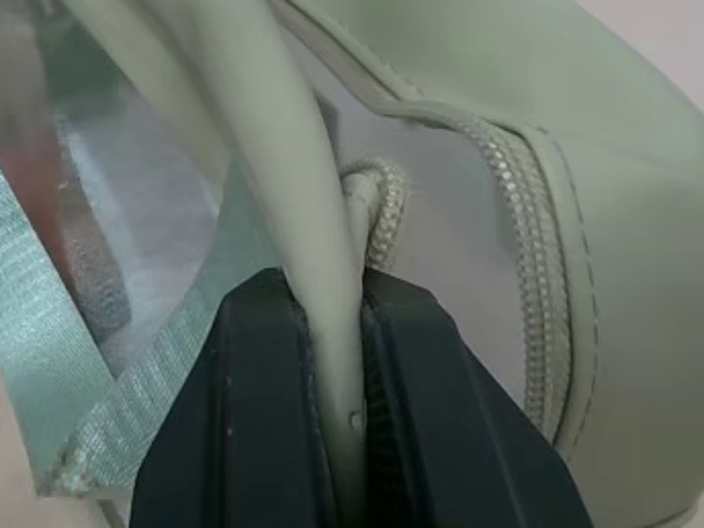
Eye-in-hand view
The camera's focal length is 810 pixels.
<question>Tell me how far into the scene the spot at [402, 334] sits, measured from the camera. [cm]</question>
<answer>roughly 7.5 cm</answer>
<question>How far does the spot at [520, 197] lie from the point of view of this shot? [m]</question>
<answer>roughly 0.088 m</answer>
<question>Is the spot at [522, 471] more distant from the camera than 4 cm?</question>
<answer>yes</answer>
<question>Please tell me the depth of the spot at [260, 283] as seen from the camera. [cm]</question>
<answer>roughly 8.3 cm</answer>
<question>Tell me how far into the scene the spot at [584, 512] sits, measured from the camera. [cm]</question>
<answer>roughly 6.7 cm</answer>
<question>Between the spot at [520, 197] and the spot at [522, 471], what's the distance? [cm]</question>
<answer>roughly 3.2 cm</answer>
